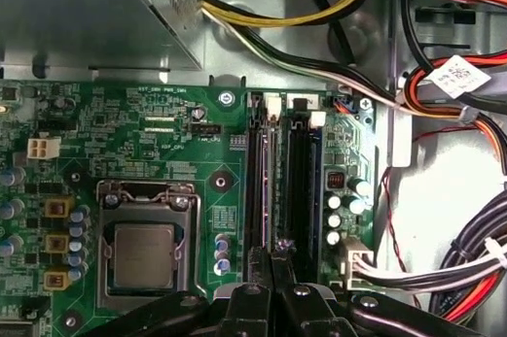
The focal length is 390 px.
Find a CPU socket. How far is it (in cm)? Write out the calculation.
Location: (146, 249)
Endpoints: (98, 245), (199, 245)
Apparent size = 199 - 98 = 101 px
Physical size ≈ 5.0 cm
Distance = focal length · physical size / apparent size = 390 · 5.0 / 101 = 19.3 cm
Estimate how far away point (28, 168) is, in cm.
19.8
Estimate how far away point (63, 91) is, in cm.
19.9
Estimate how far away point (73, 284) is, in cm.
19.8
